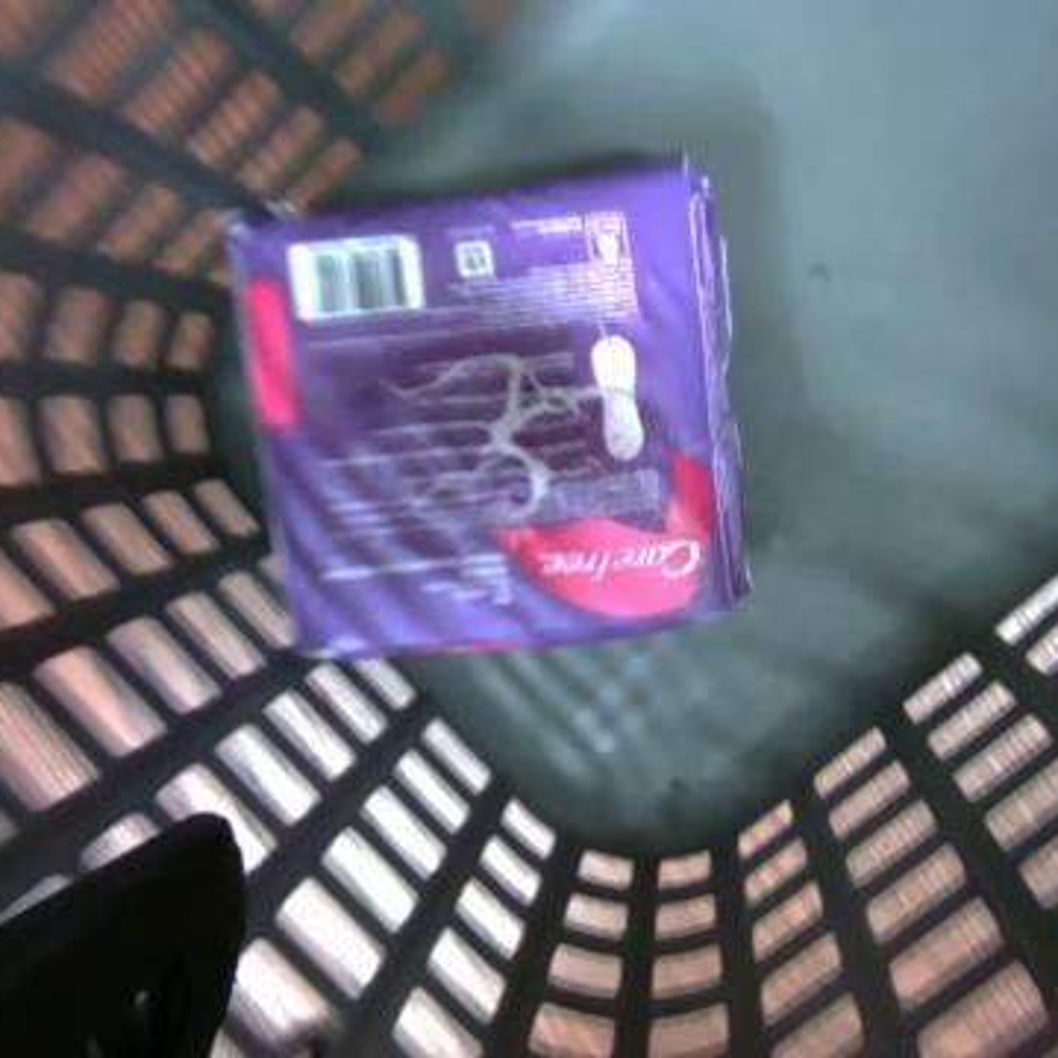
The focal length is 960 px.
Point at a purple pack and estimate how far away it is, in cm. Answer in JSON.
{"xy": [489, 333], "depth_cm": 24.3}
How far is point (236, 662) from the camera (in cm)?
23.9
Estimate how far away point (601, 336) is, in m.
0.243
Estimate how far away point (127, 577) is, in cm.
22.9
